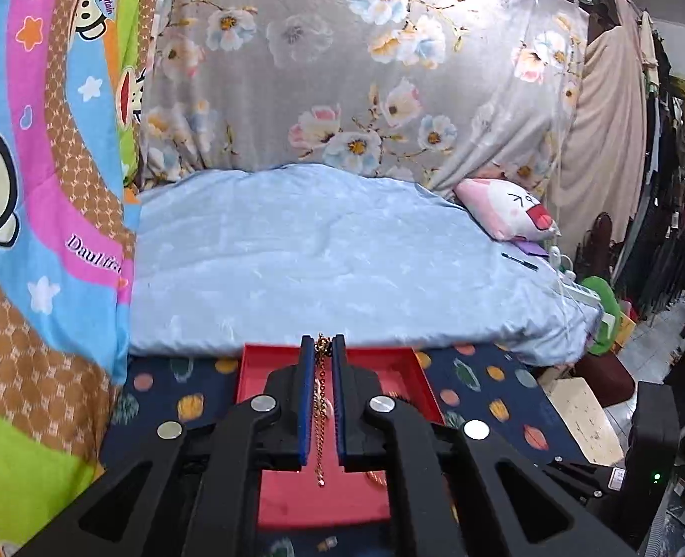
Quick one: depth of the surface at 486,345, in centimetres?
54.2 centimeters

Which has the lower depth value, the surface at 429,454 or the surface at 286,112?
The surface at 429,454

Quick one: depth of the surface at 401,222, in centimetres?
94.0 centimeters

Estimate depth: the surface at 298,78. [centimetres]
85.4 centimeters

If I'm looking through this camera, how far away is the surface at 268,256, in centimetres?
60.8 centimeters

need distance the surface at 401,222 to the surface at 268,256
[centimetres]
49.0 centimeters

